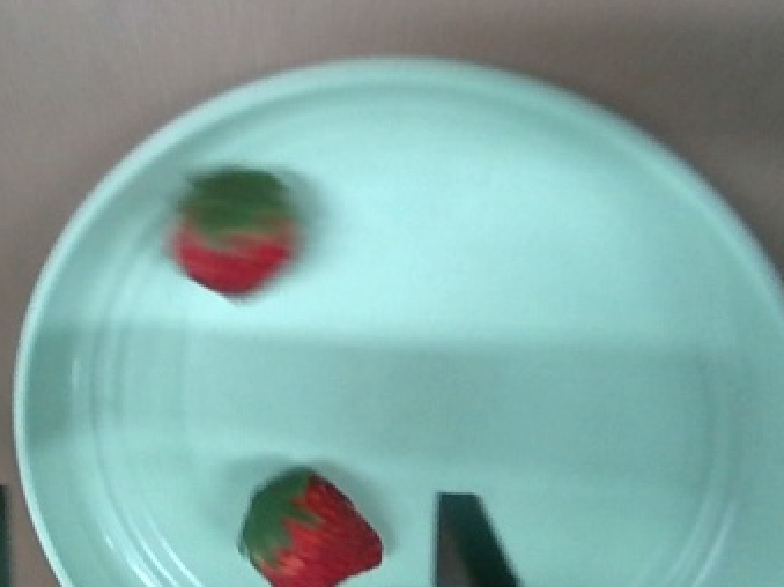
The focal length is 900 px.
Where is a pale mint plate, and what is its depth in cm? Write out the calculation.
Position in the image: (572, 345)
Endpoints: (33, 517), (773, 272)
Span in pixels = √((773 - 33)² + (517 - 272)²) = 780 px
Actual span ≈ 19.5 cm
Distance from the camera = focal length × actual span / span in pixels = 900 × 19.5 / 780 = 22.5 cm
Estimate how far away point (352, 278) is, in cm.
23.6
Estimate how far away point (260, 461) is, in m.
0.252
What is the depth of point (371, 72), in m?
0.206
